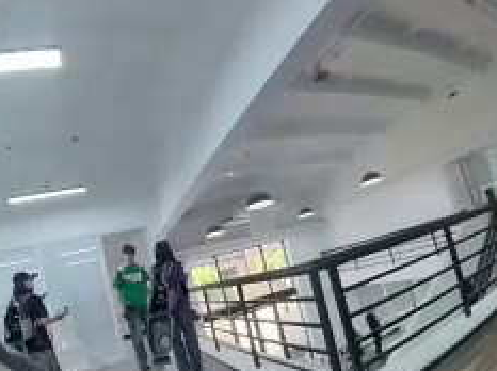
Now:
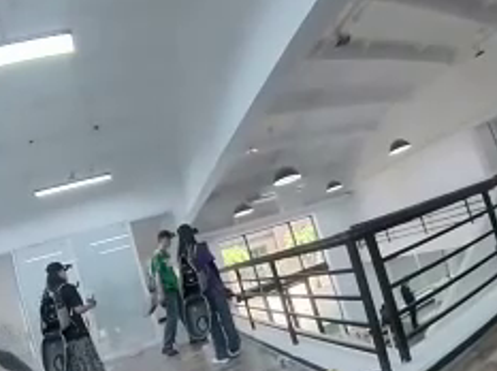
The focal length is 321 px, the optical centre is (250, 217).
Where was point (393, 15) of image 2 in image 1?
[372, 53]
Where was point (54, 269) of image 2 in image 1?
[21, 279]
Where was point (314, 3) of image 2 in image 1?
[293, 45]
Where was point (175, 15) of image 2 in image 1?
[163, 38]
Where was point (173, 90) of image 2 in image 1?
[154, 109]
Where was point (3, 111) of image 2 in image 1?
out of view
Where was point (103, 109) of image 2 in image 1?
[83, 122]
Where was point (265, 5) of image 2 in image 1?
[248, 40]
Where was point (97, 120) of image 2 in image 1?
[76, 132]
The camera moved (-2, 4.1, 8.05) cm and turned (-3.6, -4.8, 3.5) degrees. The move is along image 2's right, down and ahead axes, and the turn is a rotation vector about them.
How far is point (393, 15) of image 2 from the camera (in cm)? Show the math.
Match in image 1: (372, 53)
Lens distortion: too large to triangulate
Estimated depth ~ 405.1 cm
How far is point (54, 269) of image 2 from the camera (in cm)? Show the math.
Match in image 1: (21, 279)
Lens distortion: too large to triangulate
Estimated depth ~ 302.6 cm
